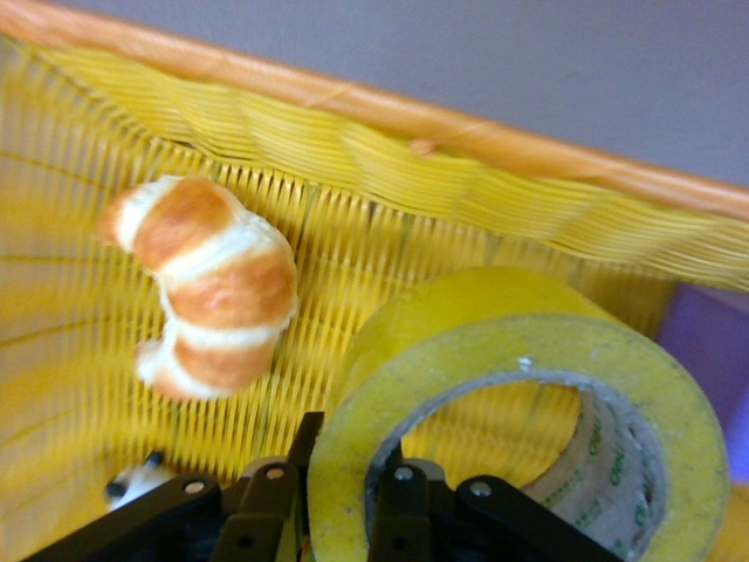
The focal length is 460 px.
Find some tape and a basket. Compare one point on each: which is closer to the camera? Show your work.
Tape: pixel (633, 467), depth ≈ 13.2 cm
Basket: pixel (391, 192), depth ≈ 19.9 cm
Compare the depths: 13.2 < 19.9
Answer: tape
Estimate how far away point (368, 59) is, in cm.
20.2
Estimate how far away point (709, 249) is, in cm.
17.7
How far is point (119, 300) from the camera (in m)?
0.226
